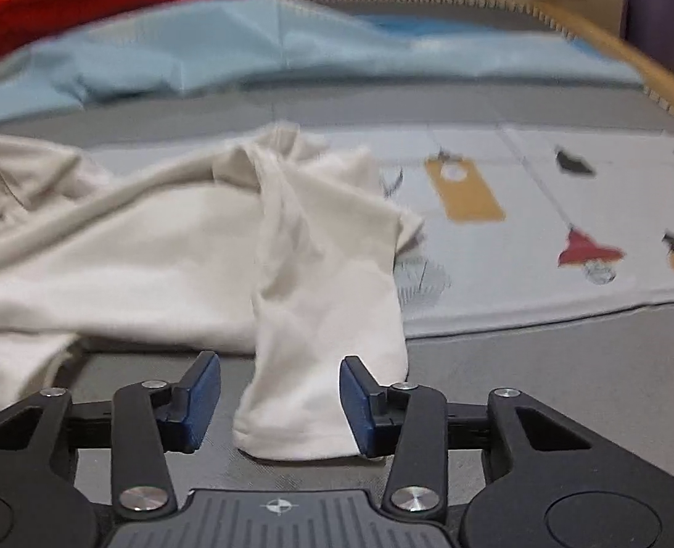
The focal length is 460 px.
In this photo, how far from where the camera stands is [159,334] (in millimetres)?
288

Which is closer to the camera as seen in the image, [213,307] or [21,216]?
[213,307]

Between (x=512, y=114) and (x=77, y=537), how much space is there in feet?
2.157

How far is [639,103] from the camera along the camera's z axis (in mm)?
665

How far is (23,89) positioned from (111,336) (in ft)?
2.124

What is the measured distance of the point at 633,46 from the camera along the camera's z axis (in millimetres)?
922

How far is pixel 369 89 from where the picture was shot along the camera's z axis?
2.061ft

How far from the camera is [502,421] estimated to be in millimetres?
81

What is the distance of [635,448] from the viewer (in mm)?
248

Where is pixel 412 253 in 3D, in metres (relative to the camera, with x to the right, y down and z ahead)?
(0.063, -0.017, 0.384)

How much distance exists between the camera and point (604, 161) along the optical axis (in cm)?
50.6

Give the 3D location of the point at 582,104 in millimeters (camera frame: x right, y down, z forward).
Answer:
(401, -262, 633)

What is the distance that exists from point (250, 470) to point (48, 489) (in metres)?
0.212

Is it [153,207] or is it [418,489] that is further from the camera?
[153,207]

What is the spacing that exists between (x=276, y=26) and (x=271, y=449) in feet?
1.983

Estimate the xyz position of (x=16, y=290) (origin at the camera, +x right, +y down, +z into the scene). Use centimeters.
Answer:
(-25.2, 1.5, 30.5)

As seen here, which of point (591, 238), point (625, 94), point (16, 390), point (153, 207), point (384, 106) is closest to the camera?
point (16, 390)

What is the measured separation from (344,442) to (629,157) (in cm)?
53.1

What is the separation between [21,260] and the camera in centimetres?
34.5

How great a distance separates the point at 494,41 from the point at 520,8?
0.496 m

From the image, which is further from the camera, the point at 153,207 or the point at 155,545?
the point at 153,207

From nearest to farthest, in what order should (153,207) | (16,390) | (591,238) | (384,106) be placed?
(16,390)
(153,207)
(591,238)
(384,106)

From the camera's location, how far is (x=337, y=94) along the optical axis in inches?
24.17
